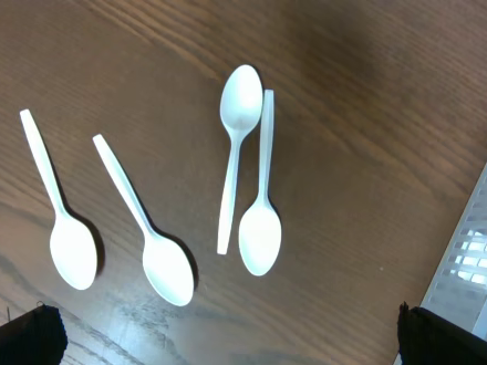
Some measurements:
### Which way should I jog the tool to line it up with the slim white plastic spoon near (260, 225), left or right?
In this image, the slim white plastic spoon near (260, 225) sits on the gripper's right.

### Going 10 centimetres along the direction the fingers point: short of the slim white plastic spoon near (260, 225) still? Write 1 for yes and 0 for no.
1

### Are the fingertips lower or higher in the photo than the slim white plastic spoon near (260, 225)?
The fingertips are lower in the photo.

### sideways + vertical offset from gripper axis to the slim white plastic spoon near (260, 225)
To line the gripper up with the slim white plastic spoon near (260, 225) in its own frame, it should move 3.0 centimetres to the right and 8.7 centimetres down.

